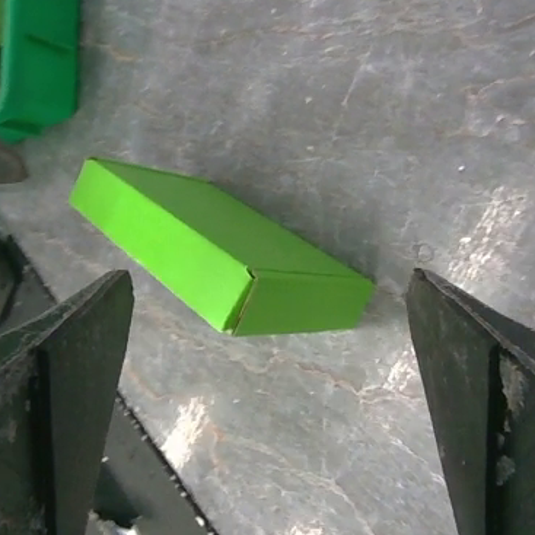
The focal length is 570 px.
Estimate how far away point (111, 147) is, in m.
0.405
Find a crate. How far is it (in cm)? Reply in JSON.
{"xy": [37, 95], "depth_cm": 41.2}
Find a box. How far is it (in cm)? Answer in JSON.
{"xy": [251, 277], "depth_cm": 19.8}
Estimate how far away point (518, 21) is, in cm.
23.1
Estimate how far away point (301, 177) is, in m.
0.293
